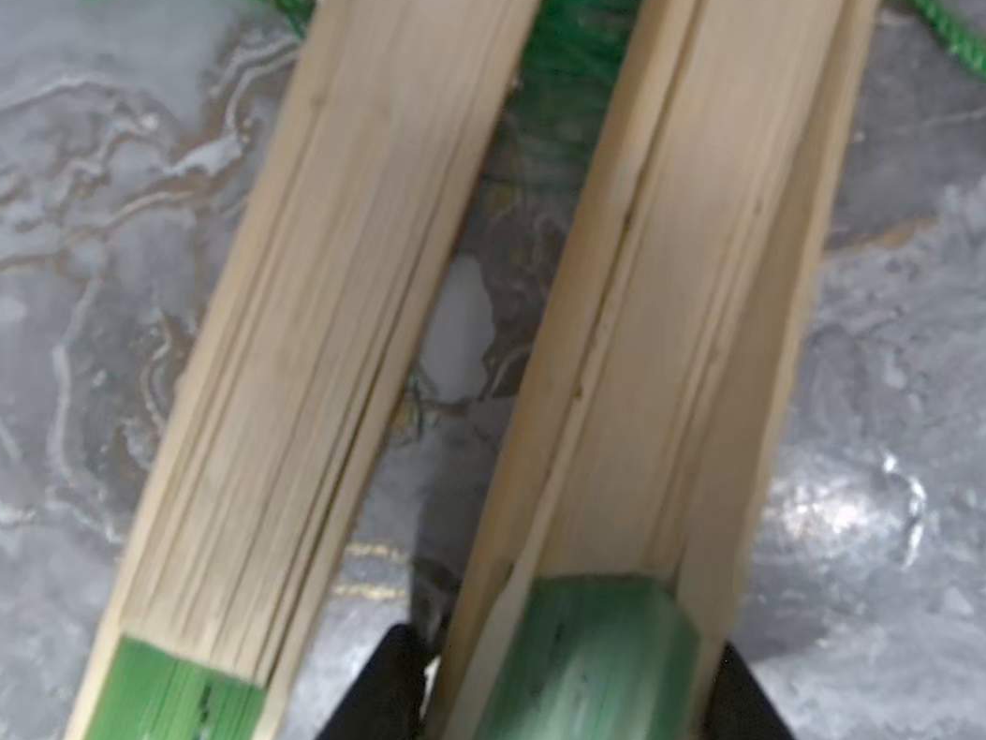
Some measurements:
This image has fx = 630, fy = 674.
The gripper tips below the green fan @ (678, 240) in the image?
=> Yes.
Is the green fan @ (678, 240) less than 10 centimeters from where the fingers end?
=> Yes.
